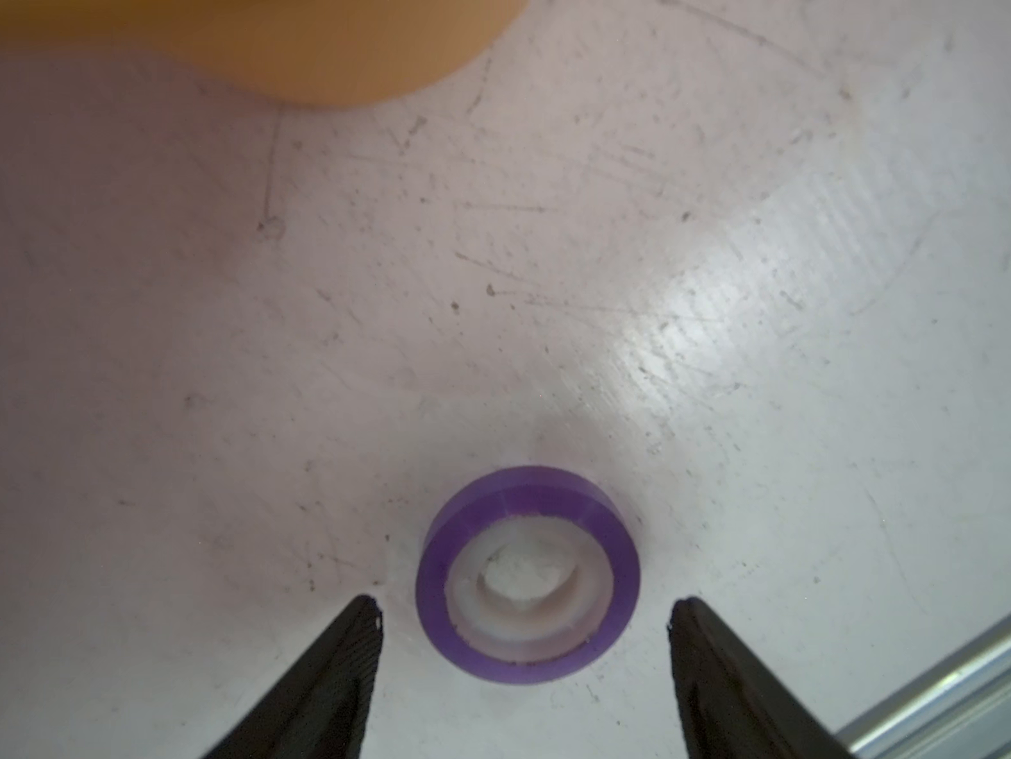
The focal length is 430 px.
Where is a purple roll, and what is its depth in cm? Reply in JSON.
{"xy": [527, 586], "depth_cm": 11.0}
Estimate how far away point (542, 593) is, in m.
0.110
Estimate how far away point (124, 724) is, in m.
0.111
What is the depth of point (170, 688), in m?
0.109
